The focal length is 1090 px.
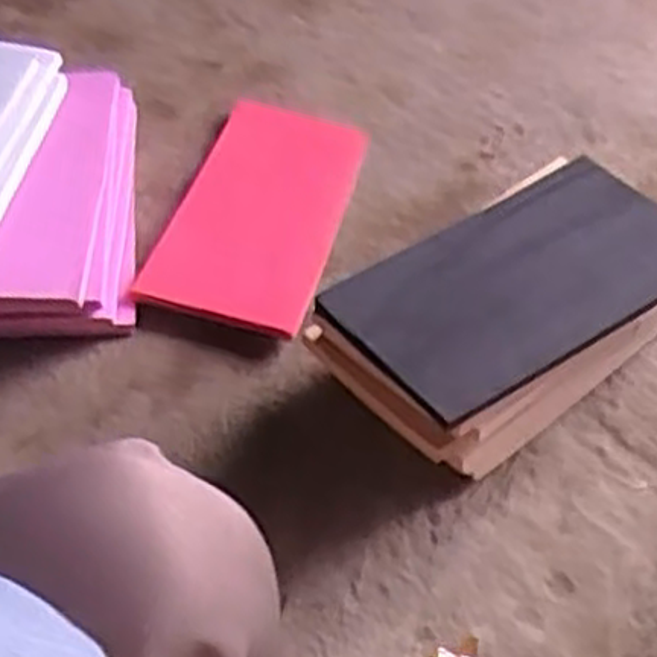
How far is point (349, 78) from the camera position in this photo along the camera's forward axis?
117.2cm

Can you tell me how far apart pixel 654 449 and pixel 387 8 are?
0.641 metres

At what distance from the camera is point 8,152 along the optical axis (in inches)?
37.06

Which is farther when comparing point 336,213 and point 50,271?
point 336,213

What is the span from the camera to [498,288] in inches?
31.40

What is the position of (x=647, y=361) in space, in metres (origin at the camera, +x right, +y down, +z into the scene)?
(0.267, 0.029, 0.918)

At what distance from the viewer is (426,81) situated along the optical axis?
3.852 ft

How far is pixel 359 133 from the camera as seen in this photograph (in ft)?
3.612

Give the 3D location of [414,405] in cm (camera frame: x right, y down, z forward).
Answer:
(6.1, 5.6, 77.6)

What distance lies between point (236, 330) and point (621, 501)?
1.106 feet

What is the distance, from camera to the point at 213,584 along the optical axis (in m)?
0.347

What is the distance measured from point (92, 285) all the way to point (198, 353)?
103 millimetres

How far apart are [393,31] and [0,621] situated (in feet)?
3.412

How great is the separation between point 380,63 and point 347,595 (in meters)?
0.637

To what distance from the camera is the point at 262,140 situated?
1.081 metres

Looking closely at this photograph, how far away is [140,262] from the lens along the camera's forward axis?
0.998m

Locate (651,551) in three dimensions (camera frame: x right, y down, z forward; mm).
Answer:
(238, 164, 789)

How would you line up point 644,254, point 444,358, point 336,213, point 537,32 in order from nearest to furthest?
point 444,358, point 644,254, point 336,213, point 537,32

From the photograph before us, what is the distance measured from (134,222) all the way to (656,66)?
1.915 feet

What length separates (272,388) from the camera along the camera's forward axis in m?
0.900

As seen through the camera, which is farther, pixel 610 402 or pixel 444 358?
pixel 610 402

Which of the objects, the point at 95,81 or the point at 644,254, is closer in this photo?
the point at 644,254

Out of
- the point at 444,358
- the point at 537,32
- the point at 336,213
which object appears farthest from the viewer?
the point at 537,32
